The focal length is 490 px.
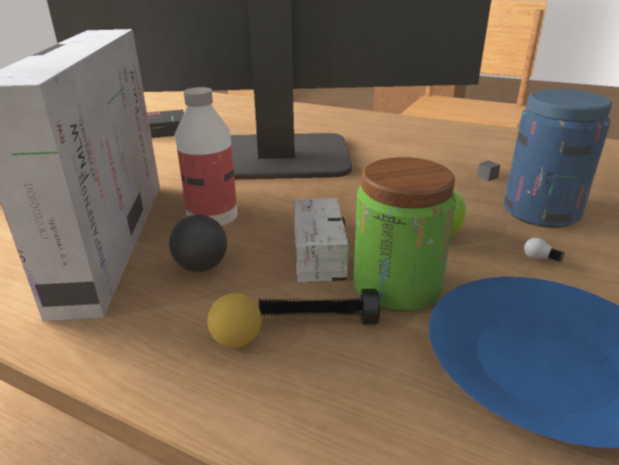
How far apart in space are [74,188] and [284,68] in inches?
14.78

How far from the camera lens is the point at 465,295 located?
1.399 feet

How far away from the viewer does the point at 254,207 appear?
2.016ft

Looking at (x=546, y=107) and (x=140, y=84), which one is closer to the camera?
(x=546, y=107)

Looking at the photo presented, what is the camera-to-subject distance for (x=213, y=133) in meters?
0.523

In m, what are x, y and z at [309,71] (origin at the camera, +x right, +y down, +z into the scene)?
(0.000, -0.228, 0.696)

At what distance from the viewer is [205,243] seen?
1.505 ft

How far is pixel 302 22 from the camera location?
0.664m

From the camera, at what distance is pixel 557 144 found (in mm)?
512

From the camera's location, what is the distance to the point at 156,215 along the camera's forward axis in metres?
0.597

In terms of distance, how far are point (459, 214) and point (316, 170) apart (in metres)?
0.239

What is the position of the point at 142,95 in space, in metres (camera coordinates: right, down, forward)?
(-0.205, -0.168, 0.596)

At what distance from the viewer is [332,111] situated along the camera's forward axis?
97.6cm

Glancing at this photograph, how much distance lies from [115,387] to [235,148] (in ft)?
1.572

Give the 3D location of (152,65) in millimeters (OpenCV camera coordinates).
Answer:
(-221, -234, 684)

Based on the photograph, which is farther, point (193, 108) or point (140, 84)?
point (140, 84)

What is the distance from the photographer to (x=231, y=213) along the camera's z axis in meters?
0.578

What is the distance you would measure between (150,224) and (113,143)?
0.127 meters

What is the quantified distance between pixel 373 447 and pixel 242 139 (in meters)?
0.588

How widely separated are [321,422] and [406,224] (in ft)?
0.523
